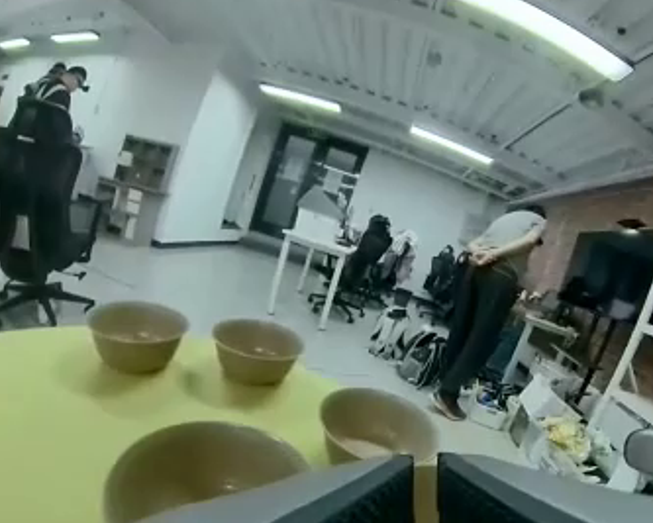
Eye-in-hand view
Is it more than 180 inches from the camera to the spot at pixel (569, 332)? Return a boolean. False
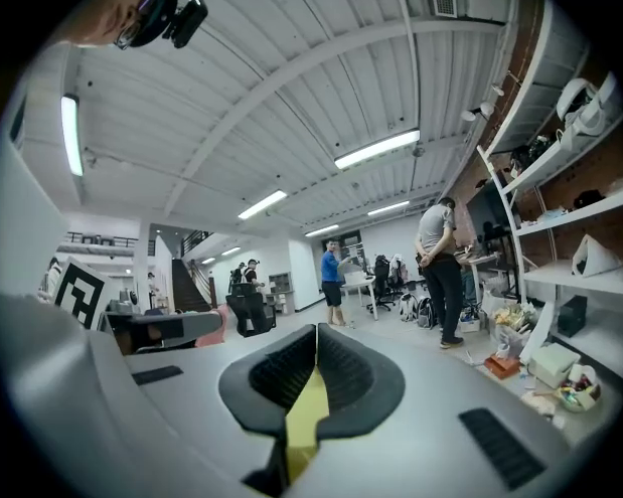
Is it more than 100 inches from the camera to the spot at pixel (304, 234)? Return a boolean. True
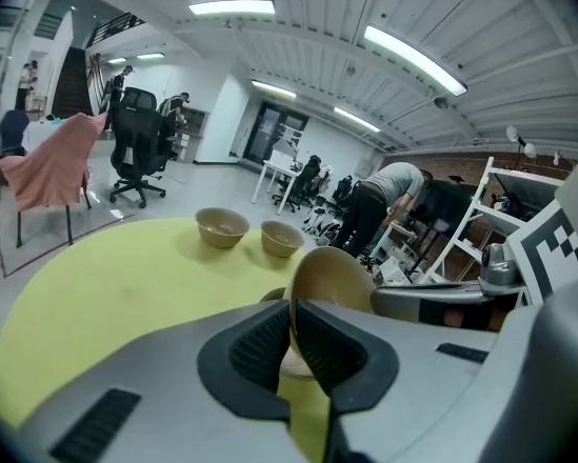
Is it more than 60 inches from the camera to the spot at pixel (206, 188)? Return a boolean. True
